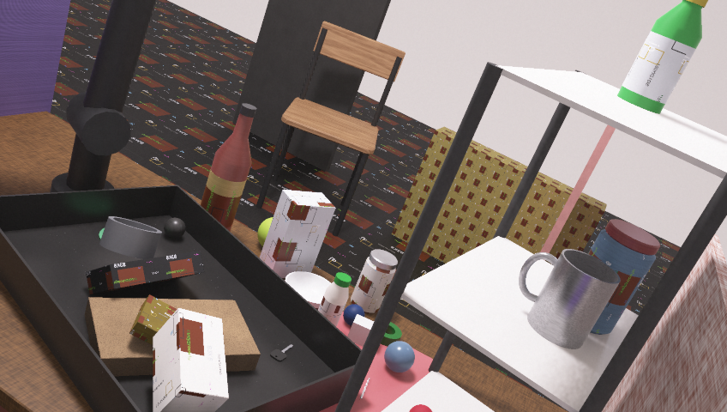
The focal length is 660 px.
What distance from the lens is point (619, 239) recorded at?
87.9 centimetres

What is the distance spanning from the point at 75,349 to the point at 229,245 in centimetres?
43.3

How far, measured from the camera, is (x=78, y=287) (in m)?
1.107

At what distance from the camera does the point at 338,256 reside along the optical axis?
9.616 ft

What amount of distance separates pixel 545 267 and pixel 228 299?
575mm

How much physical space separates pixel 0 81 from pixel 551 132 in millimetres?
1247

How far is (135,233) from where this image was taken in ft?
3.610

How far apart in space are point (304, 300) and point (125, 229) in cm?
33.0

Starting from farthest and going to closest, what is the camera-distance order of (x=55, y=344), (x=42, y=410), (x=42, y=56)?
1. (x=42, y=56)
2. (x=55, y=344)
3. (x=42, y=410)

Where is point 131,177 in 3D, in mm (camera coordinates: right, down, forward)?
(-540, -67, 1534)

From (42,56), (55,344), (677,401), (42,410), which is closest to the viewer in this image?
(677,401)

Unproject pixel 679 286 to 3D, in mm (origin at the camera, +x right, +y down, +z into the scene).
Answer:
(313, 79, 653)

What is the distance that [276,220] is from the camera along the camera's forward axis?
1343mm

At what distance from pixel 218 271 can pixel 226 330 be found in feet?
0.767

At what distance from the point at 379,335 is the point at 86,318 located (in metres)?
0.493

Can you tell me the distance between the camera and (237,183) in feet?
4.420

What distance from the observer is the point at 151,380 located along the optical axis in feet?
3.200

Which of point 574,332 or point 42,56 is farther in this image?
point 42,56

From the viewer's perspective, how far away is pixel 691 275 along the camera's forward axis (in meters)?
1.078

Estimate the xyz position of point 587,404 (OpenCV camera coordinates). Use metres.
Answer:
(0.244, 0.216, 0.719)

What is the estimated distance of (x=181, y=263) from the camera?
114.7 centimetres

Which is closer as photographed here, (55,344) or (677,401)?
(677,401)
